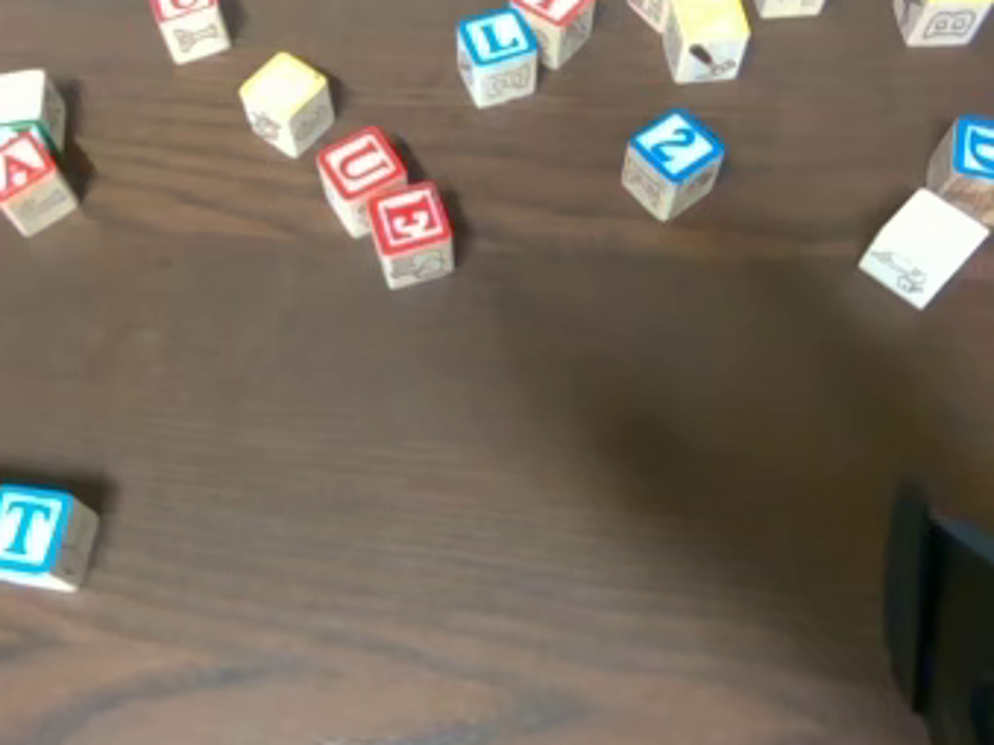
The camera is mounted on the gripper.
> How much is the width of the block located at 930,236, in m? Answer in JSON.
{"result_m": 0.030}
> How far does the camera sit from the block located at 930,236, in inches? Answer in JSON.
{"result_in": 14.7}
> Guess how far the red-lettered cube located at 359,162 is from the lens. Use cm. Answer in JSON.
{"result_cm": 41.3}
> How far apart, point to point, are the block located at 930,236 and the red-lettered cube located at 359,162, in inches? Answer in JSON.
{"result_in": 9.2}
